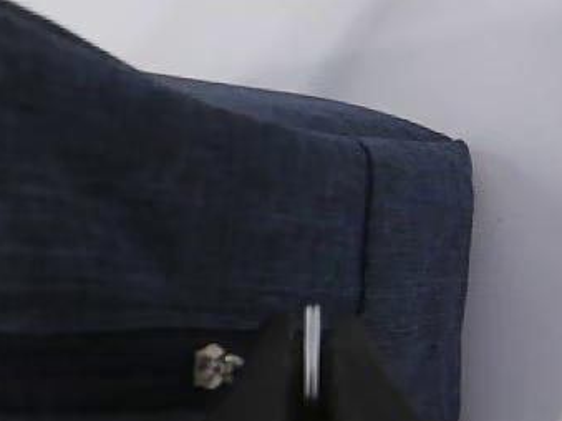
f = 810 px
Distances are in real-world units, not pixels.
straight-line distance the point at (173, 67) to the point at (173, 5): 2.7 cm
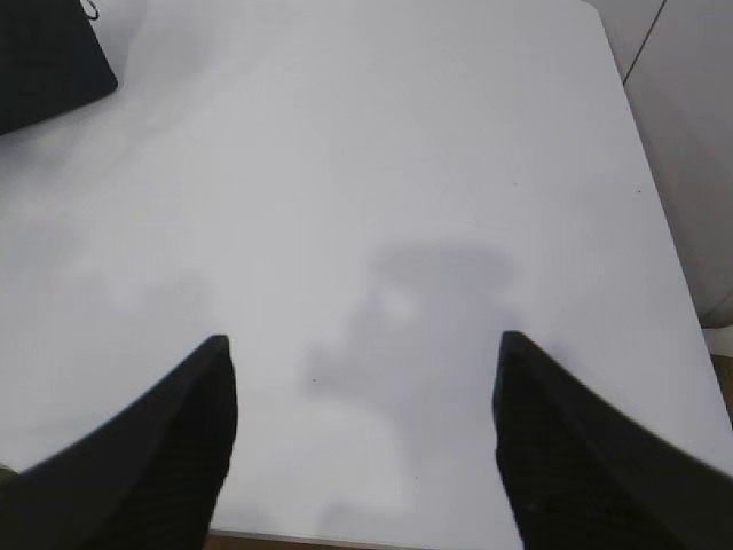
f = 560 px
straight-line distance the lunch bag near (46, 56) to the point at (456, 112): 35.3 cm
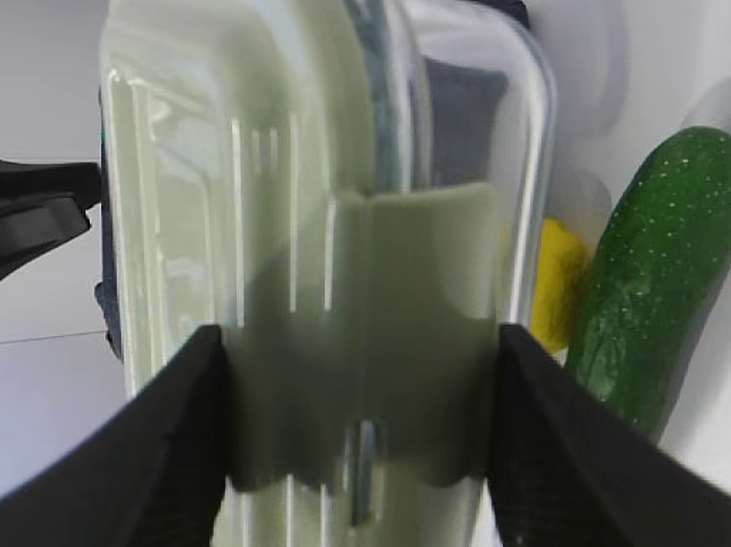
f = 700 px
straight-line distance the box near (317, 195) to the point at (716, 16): 24.5 cm
